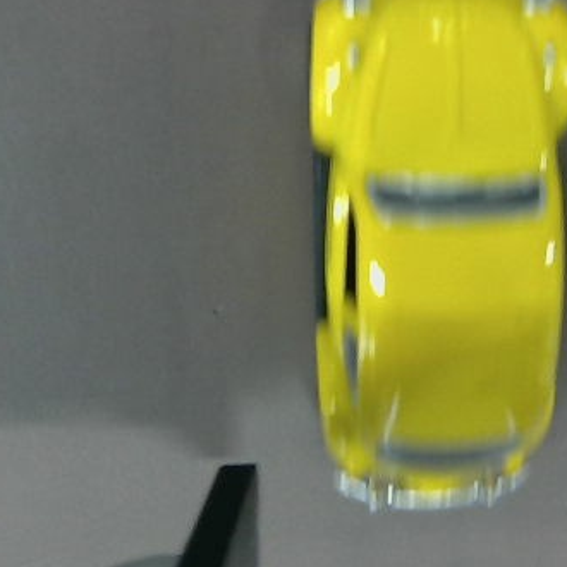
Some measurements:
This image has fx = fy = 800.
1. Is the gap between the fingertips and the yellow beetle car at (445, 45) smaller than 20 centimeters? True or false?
true
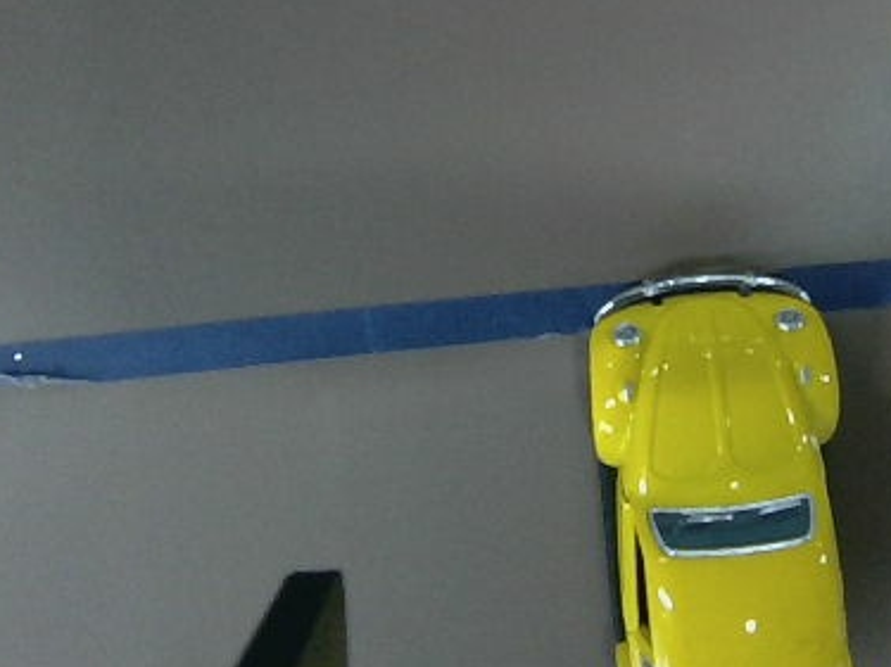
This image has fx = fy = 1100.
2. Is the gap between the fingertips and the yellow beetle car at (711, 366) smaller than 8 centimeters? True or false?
true
